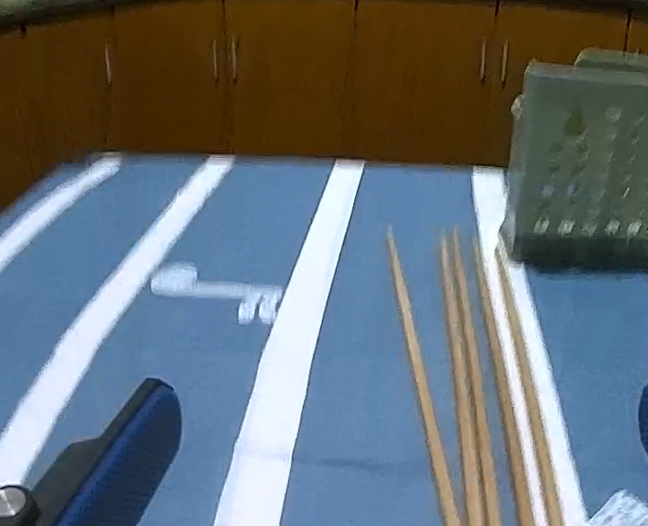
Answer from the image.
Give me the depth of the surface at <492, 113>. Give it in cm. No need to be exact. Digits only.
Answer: 144
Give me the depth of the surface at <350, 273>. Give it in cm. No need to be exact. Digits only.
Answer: 37
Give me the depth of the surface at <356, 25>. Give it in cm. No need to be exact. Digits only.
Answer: 138
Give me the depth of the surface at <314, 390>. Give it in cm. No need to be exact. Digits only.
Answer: 28
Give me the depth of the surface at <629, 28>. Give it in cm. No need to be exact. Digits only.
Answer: 122
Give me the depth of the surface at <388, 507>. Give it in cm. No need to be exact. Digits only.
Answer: 22
